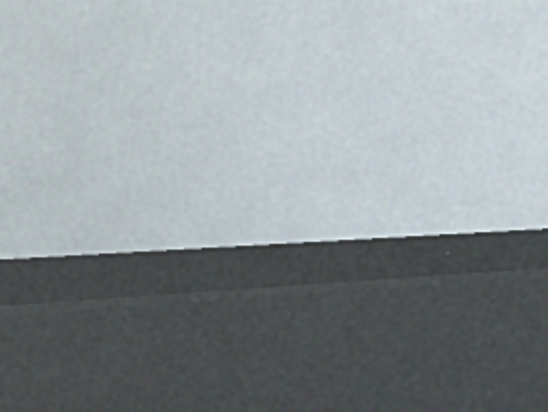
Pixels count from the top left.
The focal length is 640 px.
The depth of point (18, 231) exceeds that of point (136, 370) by 0.867 meters.
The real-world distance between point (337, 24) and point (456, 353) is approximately 0.878 meters.
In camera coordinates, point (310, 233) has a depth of 1.211 meters.
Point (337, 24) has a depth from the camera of 1.046 meters.
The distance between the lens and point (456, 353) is 0.232 meters.
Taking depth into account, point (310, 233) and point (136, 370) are 1.016 meters apart.
